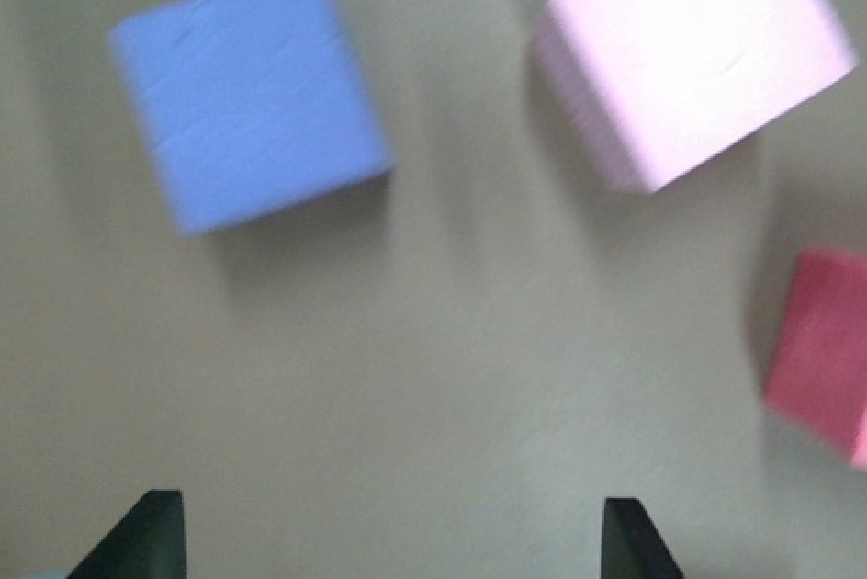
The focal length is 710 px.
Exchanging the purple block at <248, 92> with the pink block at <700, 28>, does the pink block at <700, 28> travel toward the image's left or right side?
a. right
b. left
b
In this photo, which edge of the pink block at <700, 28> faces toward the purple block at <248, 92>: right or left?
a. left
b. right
a
